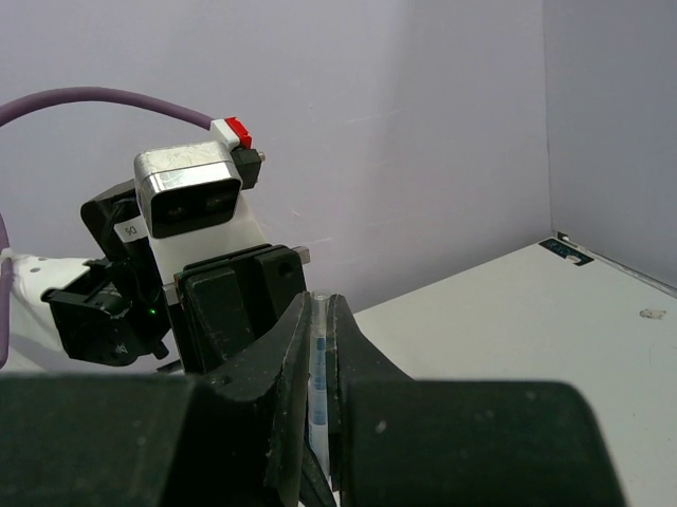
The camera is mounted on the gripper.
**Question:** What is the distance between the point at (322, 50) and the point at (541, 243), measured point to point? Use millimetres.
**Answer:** approximately 546 millimetres

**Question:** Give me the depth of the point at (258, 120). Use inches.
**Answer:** approximately 25.5 inches

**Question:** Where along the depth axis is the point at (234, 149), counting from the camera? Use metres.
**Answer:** approximately 0.213 metres

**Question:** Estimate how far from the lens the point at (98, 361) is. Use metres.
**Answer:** approximately 0.309 metres

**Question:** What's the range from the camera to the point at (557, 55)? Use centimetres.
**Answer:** approximately 68.5 centimetres

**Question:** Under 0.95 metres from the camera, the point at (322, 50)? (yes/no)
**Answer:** yes

